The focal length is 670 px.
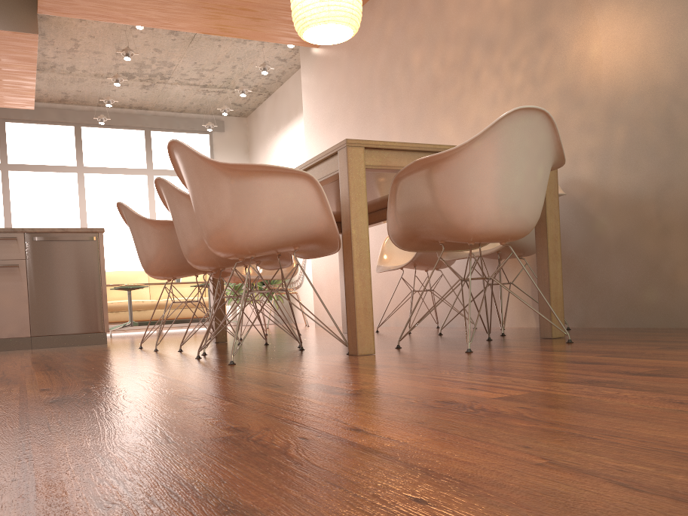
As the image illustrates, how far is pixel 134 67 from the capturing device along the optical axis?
8.72 meters

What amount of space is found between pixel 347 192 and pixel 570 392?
56.5 inches

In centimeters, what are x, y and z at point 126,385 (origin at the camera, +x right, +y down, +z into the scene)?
(-61, 35, 182)

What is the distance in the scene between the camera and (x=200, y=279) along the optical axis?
9341mm

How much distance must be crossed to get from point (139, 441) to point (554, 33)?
12.2 ft

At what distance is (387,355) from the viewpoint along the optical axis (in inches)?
96.0

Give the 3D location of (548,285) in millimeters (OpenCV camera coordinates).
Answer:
(888, 120, 2914)

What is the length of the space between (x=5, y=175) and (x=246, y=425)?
9745 millimetres

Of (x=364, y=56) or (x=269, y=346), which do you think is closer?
(x=269, y=346)

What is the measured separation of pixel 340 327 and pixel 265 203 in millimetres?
3858

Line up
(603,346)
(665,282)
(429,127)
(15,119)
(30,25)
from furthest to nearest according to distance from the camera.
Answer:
(15,119), (30,25), (429,127), (665,282), (603,346)

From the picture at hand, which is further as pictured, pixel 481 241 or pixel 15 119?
pixel 15 119

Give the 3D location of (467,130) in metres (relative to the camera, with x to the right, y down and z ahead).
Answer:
(0.85, -0.87, 4.71)

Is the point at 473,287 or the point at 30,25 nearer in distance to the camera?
the point at 473,287

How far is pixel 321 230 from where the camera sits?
2.59m

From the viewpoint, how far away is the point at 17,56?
6.15m

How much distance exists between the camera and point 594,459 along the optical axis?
73 centimetres

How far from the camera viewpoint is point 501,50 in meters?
4.39

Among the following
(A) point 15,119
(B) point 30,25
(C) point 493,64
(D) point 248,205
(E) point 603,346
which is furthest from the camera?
(A) point 15,119

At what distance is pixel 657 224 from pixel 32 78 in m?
5.95

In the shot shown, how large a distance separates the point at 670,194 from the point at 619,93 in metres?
0.62

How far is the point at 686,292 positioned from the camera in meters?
3.19

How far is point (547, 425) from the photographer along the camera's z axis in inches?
37.2
